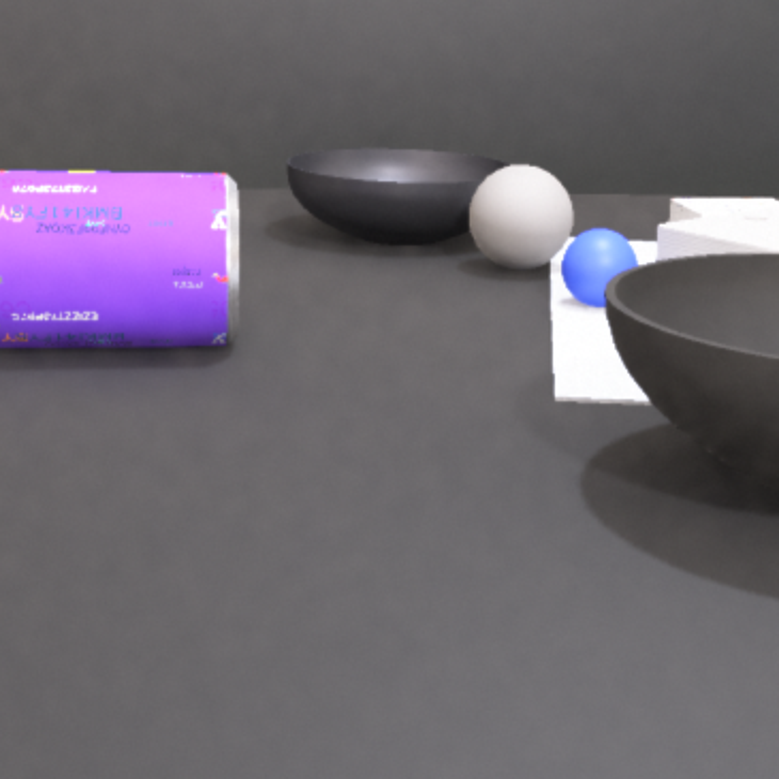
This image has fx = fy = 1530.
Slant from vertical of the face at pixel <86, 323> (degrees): 34°
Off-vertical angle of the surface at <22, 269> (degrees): 5°
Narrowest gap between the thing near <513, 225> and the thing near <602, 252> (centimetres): 4.3 centimeters
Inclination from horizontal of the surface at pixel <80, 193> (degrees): 29°
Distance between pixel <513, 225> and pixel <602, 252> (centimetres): 8.2 centimeters
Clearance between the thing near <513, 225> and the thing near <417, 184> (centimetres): 1.4 centimeters
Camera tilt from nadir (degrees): 73°
